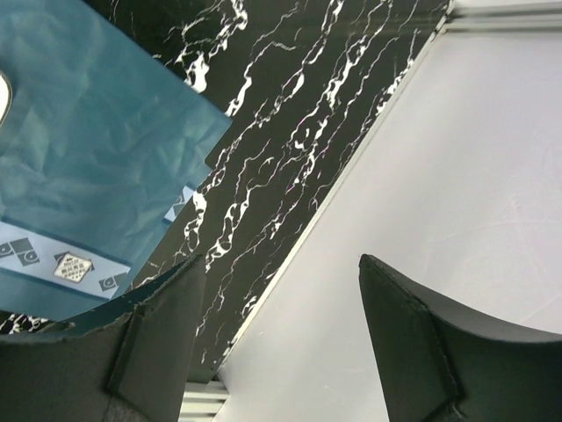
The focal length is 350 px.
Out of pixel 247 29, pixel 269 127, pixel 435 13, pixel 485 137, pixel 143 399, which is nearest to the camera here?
pixel 143 399

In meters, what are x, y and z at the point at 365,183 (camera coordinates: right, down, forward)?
(0.132, -0.051, 0.560)

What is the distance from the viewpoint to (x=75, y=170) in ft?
1.080

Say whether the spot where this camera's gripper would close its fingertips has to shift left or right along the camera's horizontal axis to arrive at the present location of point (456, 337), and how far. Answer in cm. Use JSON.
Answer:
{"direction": "right", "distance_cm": 3.4}

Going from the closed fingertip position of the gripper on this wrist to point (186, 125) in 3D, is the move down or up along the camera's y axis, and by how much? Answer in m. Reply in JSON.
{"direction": "up", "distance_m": 0.116}

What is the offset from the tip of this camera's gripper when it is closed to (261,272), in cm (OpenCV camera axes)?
(-3.3, 6.8, 37.1)

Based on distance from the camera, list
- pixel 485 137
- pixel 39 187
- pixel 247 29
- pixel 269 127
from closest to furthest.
pixel 39 187 < pixel 247 29 < pixel 269 127 < pixel 485 137

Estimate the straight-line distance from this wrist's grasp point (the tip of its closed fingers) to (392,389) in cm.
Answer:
6.6

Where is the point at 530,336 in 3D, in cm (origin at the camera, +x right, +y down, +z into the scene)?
(4.4, 2.2, 6.1)

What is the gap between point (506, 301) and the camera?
1.253 ft

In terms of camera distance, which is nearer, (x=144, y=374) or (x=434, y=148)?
(x=144, y=374)

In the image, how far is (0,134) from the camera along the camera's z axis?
0.949 ft

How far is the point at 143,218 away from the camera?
384mm

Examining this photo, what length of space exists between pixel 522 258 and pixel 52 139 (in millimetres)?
502

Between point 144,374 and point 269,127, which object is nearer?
point 144,374

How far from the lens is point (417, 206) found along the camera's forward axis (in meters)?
0.492

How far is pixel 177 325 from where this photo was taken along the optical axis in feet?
0.361

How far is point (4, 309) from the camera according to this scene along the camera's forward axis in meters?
0.344

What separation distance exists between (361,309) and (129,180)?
346mm

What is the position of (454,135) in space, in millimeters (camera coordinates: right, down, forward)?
(246, -114, 495)

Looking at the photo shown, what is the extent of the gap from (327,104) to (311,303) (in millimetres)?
301

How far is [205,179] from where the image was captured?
408 millimetres

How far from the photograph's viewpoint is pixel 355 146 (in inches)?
20.57

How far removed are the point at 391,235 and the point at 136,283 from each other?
350mm

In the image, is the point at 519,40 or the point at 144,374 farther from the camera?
the point at 519,40

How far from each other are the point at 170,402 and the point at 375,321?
0.072 m

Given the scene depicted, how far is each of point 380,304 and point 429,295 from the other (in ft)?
0.077
